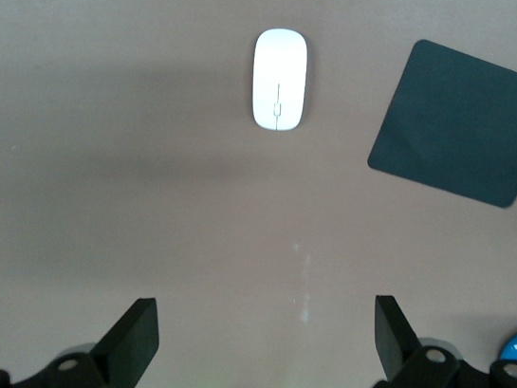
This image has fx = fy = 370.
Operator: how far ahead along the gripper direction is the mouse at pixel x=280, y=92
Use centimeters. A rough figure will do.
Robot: 26
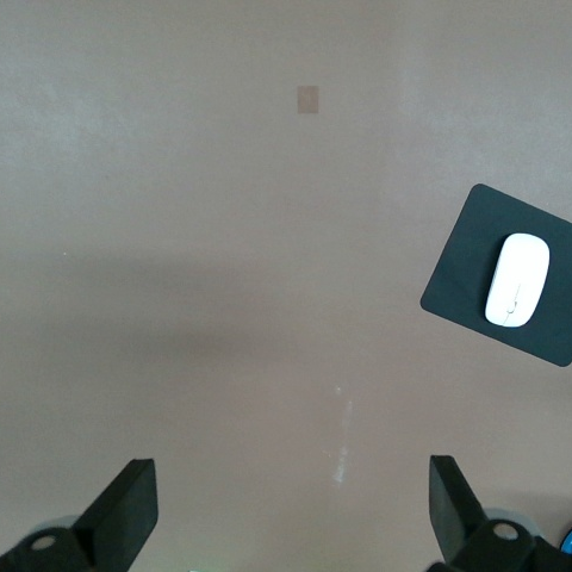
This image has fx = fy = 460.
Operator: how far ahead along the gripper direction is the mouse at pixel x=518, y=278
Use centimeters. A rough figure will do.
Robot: 37
